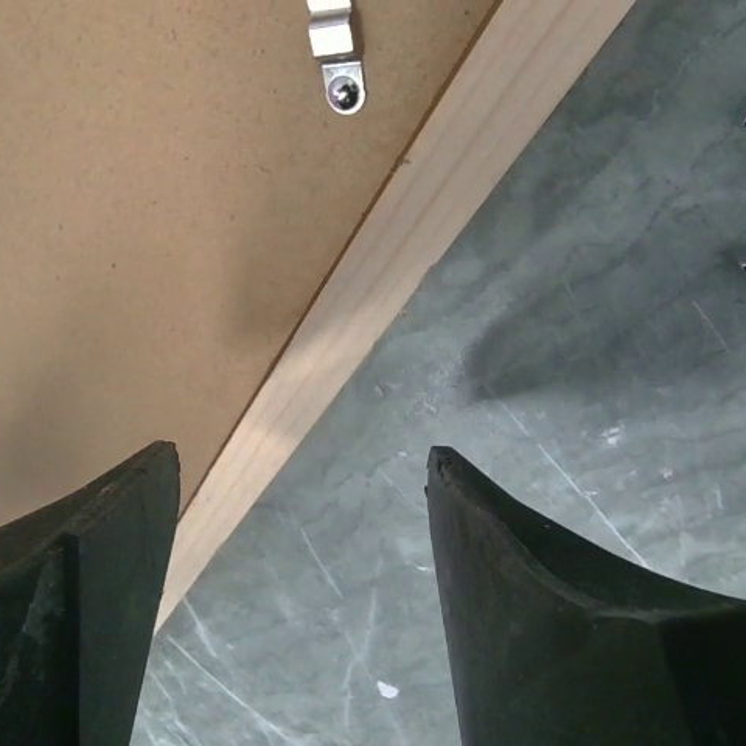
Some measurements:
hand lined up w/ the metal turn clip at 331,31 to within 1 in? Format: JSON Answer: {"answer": false}
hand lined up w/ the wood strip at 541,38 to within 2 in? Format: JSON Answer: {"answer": false}
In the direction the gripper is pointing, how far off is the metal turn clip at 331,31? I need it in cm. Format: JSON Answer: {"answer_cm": 3.4}
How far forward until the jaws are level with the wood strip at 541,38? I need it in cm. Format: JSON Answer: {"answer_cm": 2.2}
